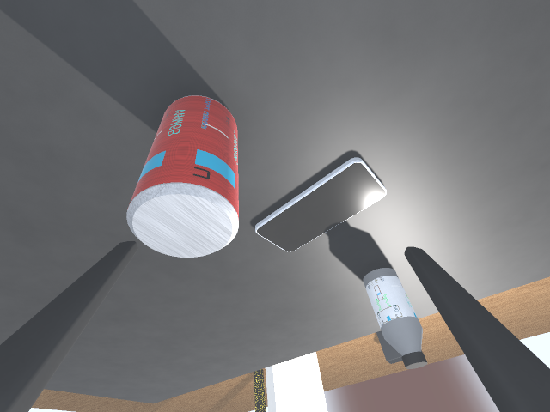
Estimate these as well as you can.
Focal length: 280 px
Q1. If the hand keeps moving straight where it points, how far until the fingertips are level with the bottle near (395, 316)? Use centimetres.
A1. 19.2 centimetres.

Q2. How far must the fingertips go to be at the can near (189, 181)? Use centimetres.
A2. 7.0 centimetres.

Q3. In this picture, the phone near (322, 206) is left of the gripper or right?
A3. Right.

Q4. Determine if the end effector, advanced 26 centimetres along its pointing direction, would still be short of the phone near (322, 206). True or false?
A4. False.

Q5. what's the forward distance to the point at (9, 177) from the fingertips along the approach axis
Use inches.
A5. 6.4 inches.

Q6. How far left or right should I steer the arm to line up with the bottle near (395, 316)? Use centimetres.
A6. Right: 17.7 centimetres.

